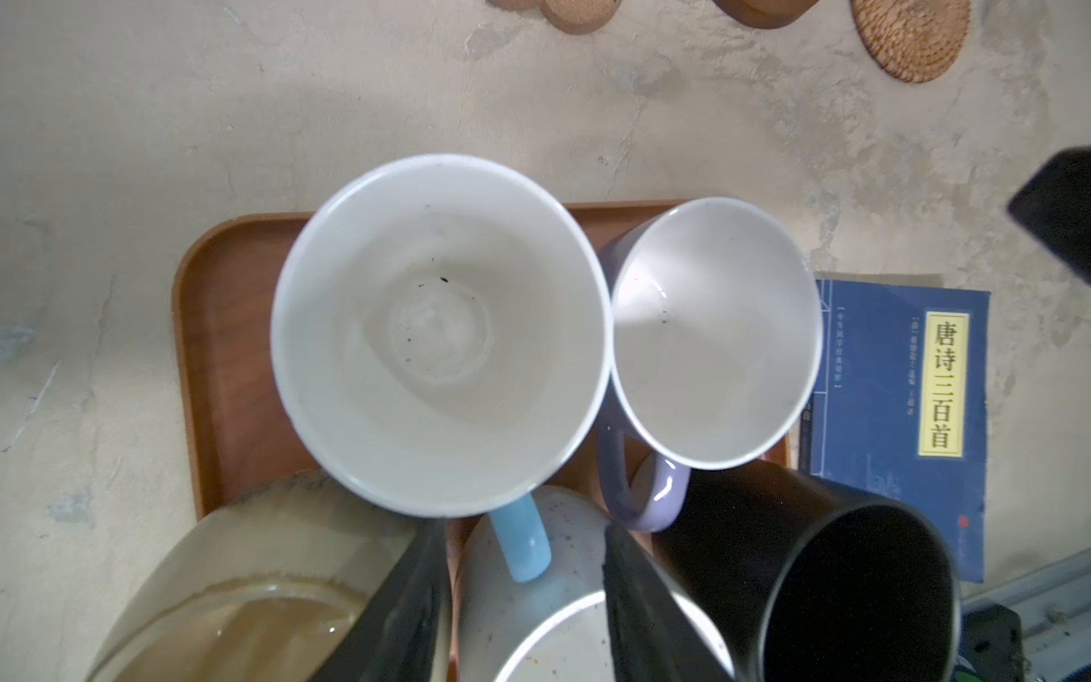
> From this photo, how wide is the light blue cup at (441,337)?
1) 8.1 cm
2) 5.3 cm
3) 3.4 cm
4) 12.5 cm
1
> Which is closest to the camera between the woven coaster at (911,32) and the light blue cup at (441,337)?
1) the light blue cup
2) the woven coaster
1
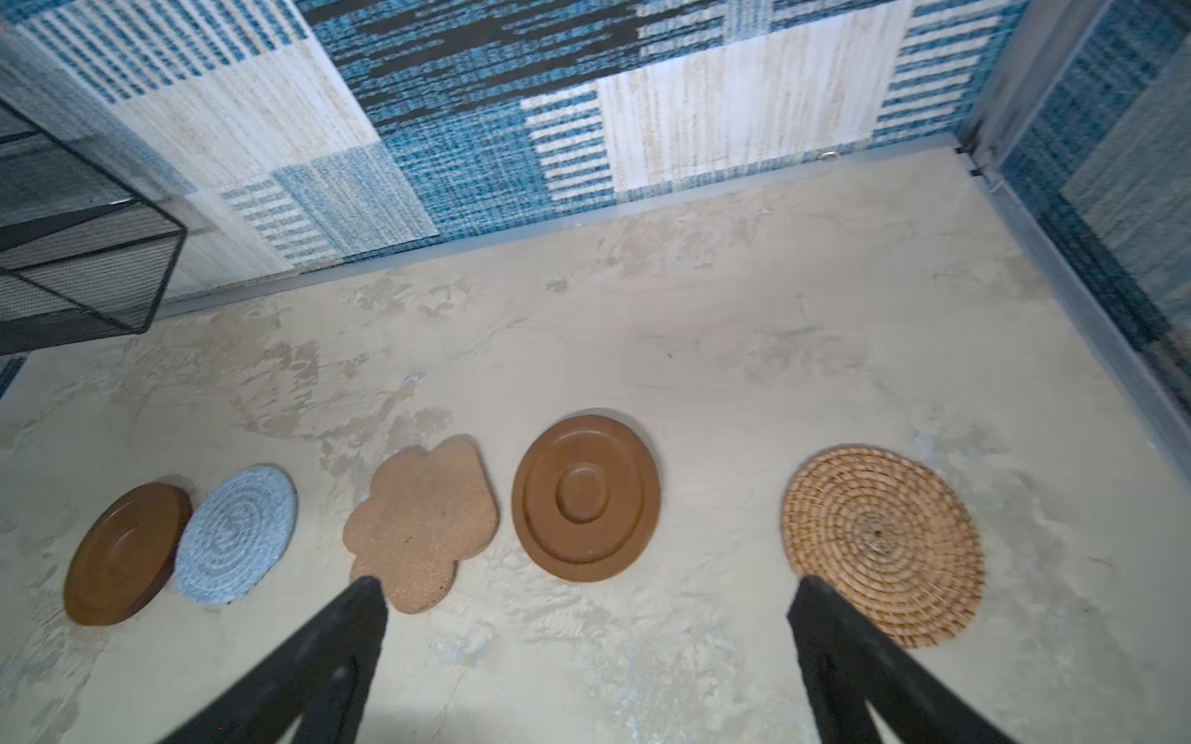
> From this photo, how wide is the wooden disc at (585,487)?
1) 16.0 cm
2) 10.7 cm
2
> Which is closest to the camera between the rattan coaster at (878,531) and the blue-grey woven round at (237,533)?
1) the rattan coaster
2) the blue-grey woven round
1
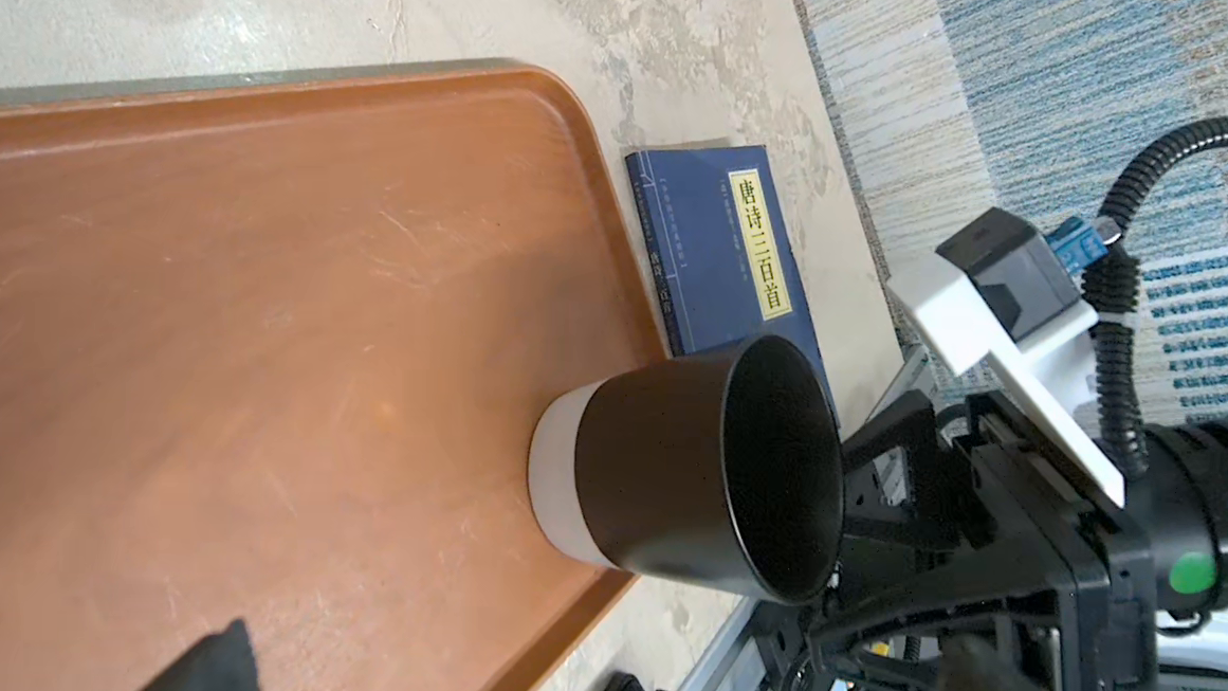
> From this photo, how wide is the black cup at (684,462)?
1) 60.5 cm
2) 7.9 cm
3) 30.7 cm
4) 15.6 cm
2
